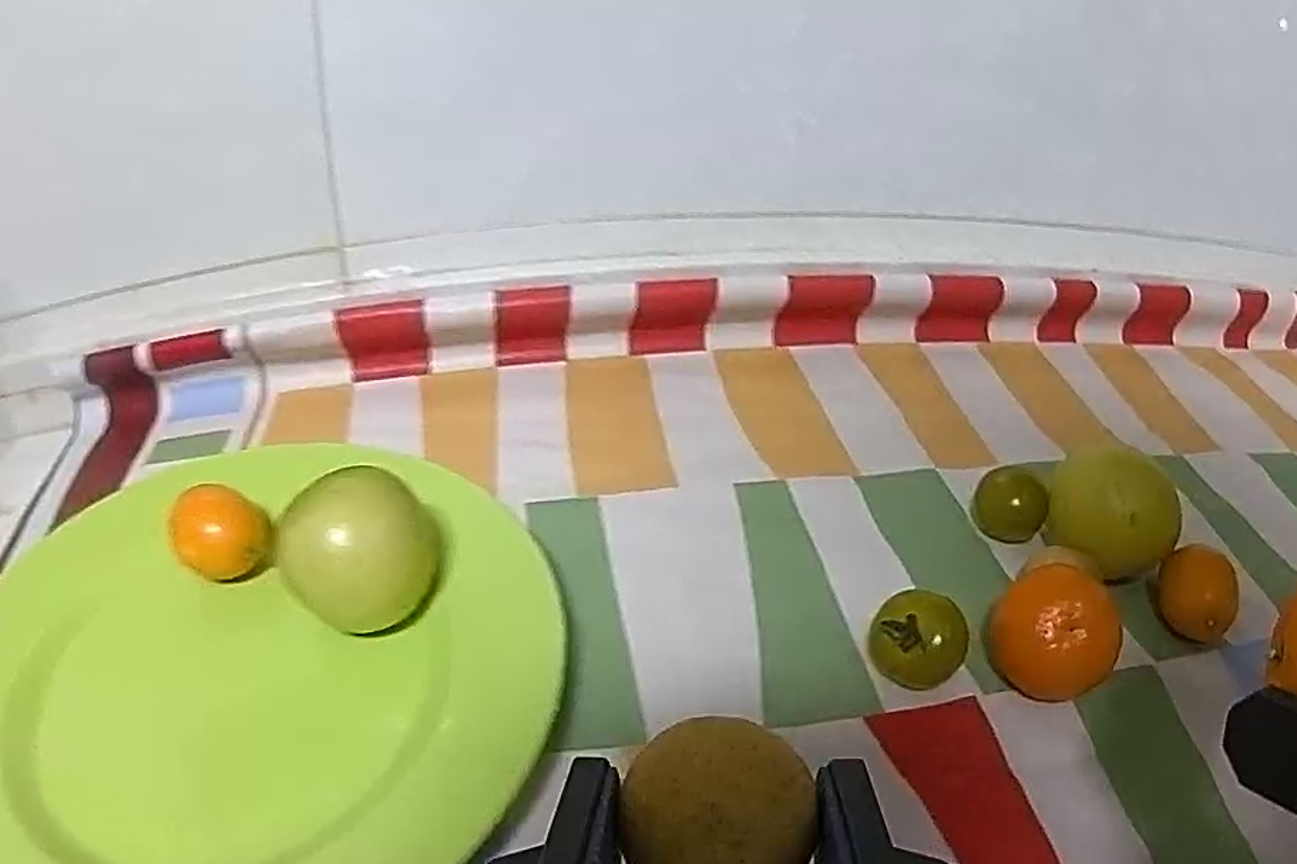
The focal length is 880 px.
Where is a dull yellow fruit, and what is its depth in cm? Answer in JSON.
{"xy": [722, 824], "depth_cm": 10.7}
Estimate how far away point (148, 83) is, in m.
0.283
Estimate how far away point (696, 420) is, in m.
0.366
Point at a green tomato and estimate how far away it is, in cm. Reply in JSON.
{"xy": [920, 638], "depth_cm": 24.7}
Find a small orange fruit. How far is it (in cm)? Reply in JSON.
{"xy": [215, 528], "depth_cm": 25.7}
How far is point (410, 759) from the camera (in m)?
0.219
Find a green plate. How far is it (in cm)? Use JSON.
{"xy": [168, 779], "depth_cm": 20.9}
